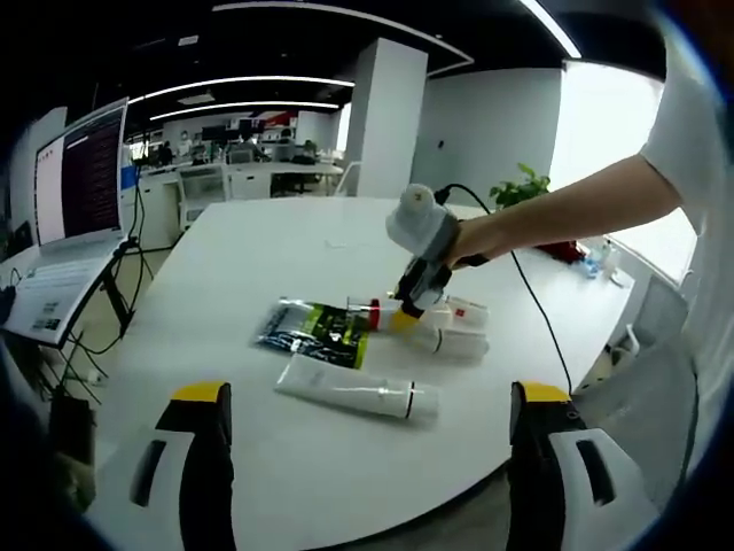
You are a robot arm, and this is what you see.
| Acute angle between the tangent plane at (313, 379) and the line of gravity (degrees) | 72 |
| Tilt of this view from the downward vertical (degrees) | 60 |
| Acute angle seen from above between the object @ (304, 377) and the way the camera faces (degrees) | 81 |
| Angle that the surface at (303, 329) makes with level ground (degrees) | 2 |
